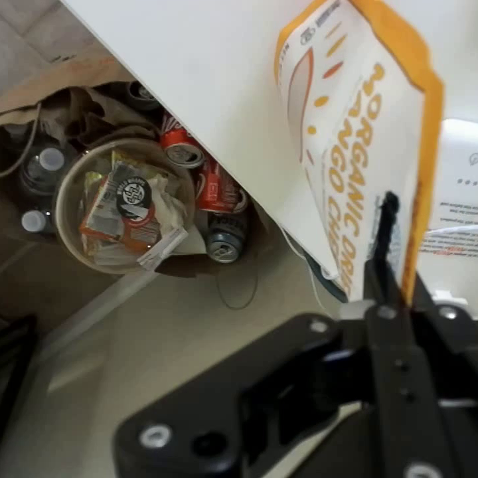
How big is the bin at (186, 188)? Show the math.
True span ≈ 19.5 cm
Opposite edges: (55, 216), (194, 196)
Apparent span = √((194 - 55)² + (216 - 196)²) = 140 px
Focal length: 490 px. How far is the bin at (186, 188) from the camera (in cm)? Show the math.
Distance from the camera = focal length · true span / apparent span = 490 · 19.5 / 140 = 68.2 cm
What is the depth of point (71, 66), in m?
0.610
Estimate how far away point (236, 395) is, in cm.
9.5
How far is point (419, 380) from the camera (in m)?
0.093
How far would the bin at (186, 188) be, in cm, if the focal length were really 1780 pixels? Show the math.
Distance from the camera = focal length · true span / apparent span = 1780 · 19.5 / 140 = 247.9 cm
